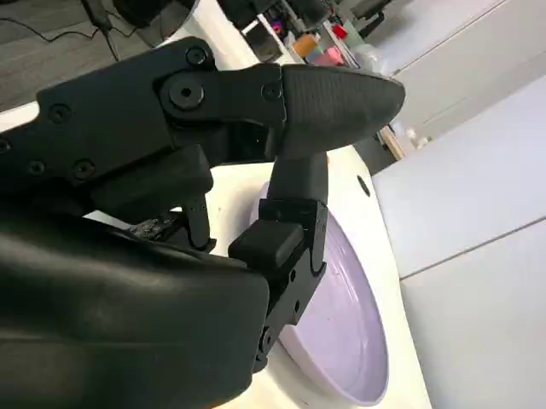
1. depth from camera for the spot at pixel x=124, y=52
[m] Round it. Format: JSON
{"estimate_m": 1.26}
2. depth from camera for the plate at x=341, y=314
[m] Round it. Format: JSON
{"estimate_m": 0.32}
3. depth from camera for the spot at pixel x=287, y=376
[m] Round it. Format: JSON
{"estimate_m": 0.21}
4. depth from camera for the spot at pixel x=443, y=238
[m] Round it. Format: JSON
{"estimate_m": 0.59}
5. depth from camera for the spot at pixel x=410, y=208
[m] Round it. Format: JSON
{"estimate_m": 0.69}
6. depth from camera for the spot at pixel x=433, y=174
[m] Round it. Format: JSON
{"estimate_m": 0.71}
